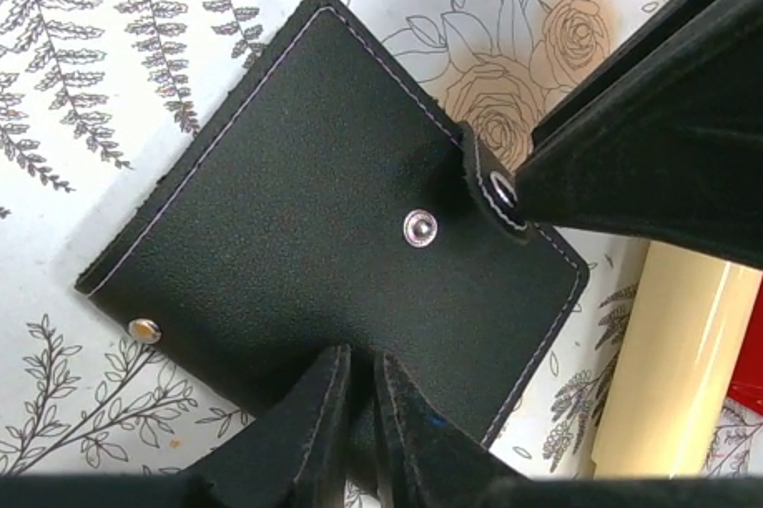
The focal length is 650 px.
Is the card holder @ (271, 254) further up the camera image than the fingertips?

yes

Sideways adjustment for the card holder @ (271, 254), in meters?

left by 0.019 meters

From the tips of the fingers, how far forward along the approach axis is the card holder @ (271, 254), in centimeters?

1.3 centimeters

